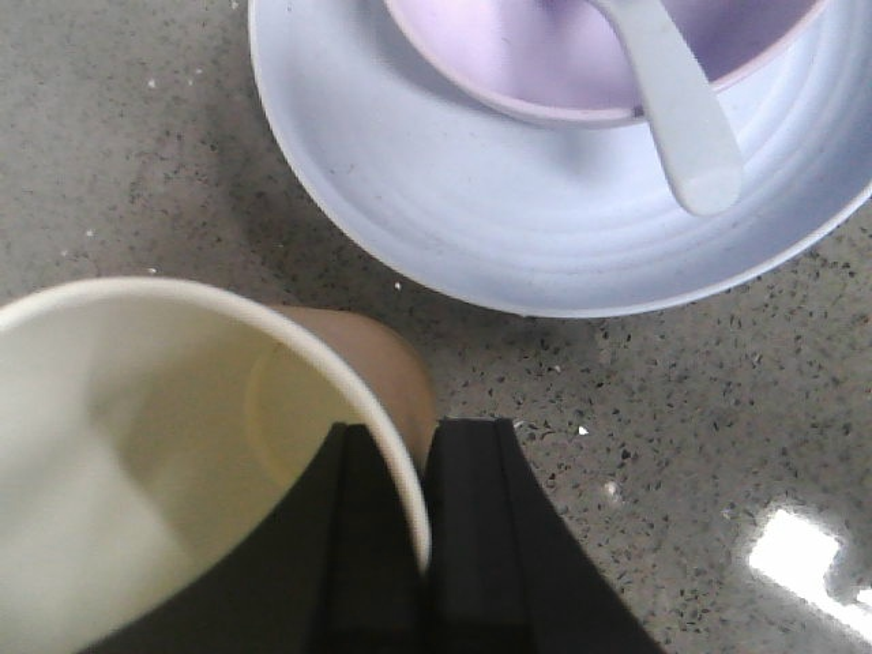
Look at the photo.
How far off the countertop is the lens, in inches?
9.7 inches
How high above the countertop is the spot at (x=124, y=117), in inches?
0.0 inches
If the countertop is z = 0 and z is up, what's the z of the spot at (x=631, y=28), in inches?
2.5 inches
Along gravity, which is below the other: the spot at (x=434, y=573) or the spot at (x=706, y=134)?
the spot at (x=706, y=134)
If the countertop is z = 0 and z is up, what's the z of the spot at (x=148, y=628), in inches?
7.4 inches
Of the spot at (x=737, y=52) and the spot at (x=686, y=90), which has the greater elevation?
the spot at (x=686, y=90)
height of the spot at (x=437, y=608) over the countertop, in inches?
6.7 inches
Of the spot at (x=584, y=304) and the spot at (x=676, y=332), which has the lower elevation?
the spot at (x=676, y=332)
